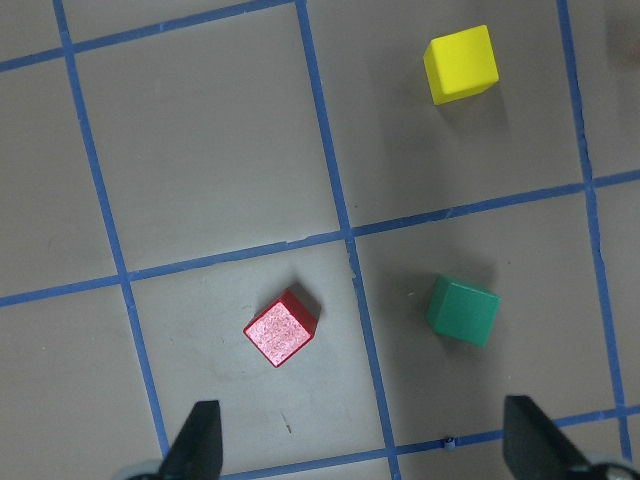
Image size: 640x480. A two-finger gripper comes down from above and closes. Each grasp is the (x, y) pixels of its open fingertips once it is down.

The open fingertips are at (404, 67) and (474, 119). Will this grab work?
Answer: No

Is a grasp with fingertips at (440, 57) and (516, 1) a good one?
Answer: No

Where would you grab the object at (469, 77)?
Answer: [[433, 35], [472, 105]]

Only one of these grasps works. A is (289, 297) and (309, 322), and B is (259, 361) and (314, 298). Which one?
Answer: B

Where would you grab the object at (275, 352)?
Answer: [[254, 302], [308, 349]]

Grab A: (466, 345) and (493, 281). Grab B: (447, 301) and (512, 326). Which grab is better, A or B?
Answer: A

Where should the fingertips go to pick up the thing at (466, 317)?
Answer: [[453, 346], [467, 267]]

